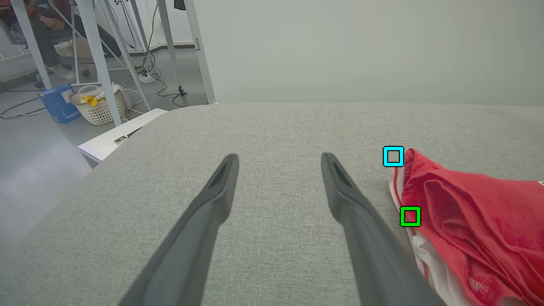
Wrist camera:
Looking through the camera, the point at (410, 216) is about 6.7 inches away.
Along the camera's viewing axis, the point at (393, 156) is 10.1 inches out.
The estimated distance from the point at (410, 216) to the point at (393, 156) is 4.2 inches.
